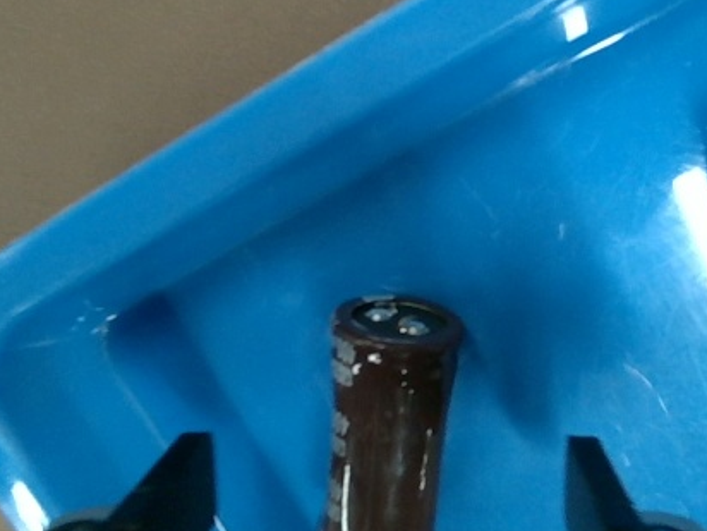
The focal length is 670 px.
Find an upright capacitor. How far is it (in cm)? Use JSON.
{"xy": [388, 440], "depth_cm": 13.7}
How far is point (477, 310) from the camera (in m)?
0.16
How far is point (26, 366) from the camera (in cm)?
15.1
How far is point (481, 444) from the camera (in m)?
0.17
